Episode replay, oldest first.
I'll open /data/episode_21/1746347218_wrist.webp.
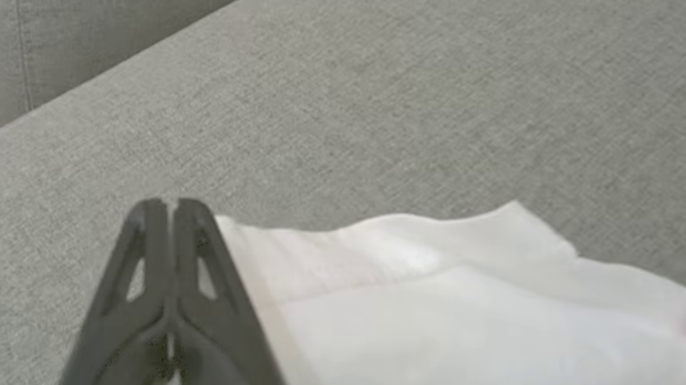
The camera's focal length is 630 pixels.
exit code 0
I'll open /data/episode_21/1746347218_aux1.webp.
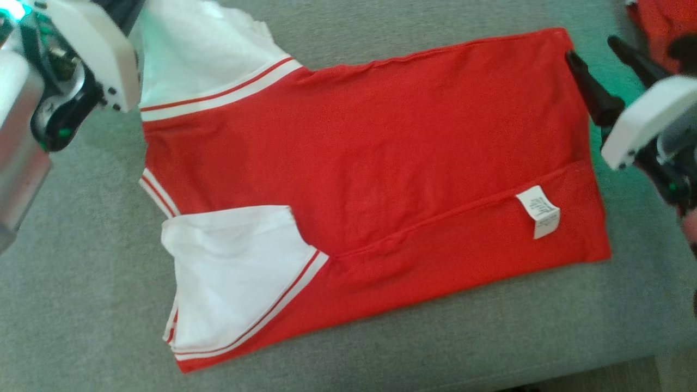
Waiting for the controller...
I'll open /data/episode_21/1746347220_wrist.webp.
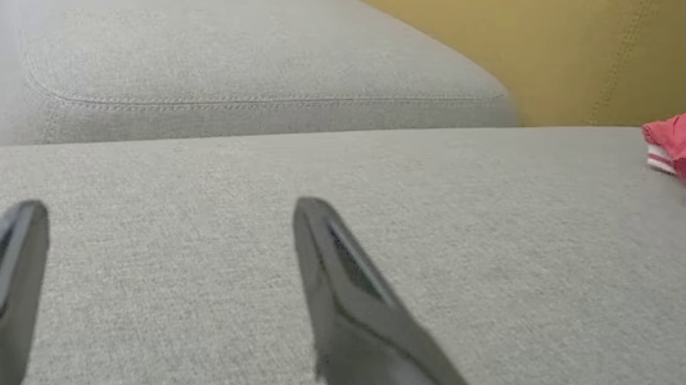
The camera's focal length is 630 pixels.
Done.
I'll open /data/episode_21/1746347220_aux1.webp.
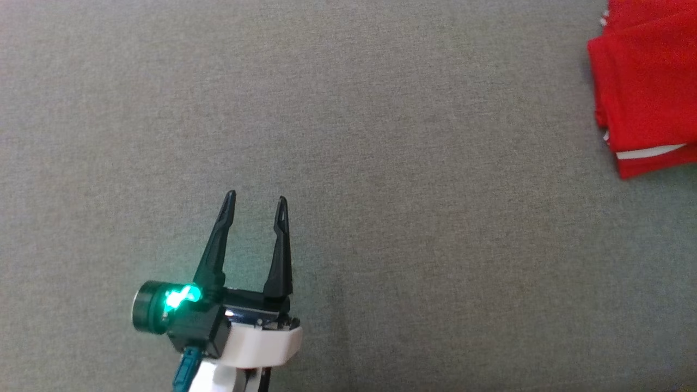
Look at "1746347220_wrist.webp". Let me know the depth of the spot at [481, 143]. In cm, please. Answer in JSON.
{"answer_cm": 47.3}
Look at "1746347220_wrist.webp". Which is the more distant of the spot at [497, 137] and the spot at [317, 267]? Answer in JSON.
{"answer": "spot at [497, 137]"}
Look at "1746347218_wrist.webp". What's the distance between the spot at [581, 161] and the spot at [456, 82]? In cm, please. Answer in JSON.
{"answer_cm": 4.6}
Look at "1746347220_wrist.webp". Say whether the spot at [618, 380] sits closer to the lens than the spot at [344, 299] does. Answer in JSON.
{"answer": false}
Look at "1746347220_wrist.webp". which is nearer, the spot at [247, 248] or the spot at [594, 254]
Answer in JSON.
{"answer": "spot at [247, 248]"}
